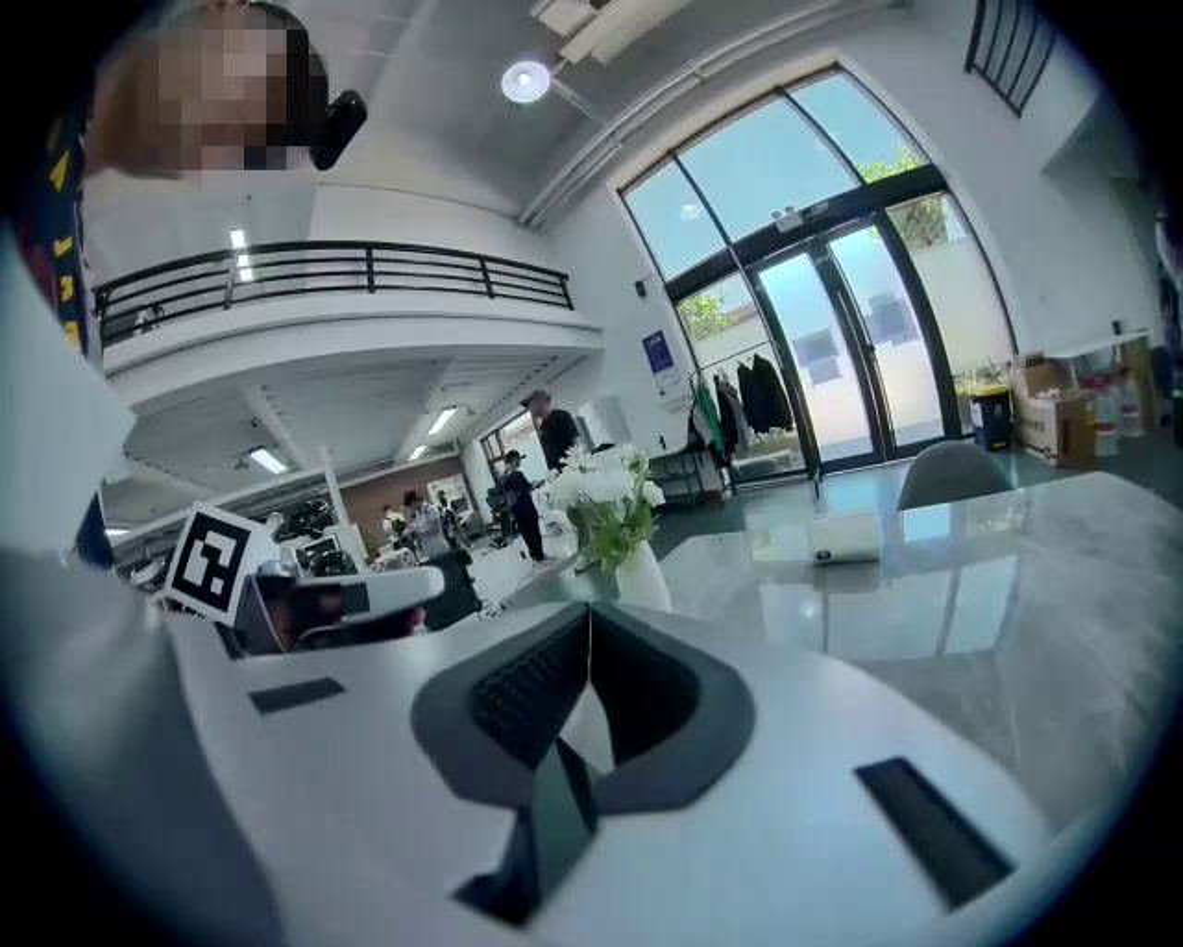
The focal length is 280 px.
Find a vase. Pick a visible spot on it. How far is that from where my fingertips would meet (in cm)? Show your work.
Where the fingertips would meet: at (574, 597), depth ≈ 10.7 cm
Vase: at (642, 587), depth ≈ 39.4 cm
Forward = object depth - fingertip depth = 39.4 - 10.7 = 28.7 cm
Right of the fingertips ≈ 8.2 cm
Down from the fingertips ≈ 12.7 cm
Distance = √(forward² + right² + down²) = √(28.7² + 8.2² + 12.7²) = 32.4 cm
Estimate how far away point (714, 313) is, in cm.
297.2
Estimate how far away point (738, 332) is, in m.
2.860
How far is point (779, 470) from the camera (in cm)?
303.2
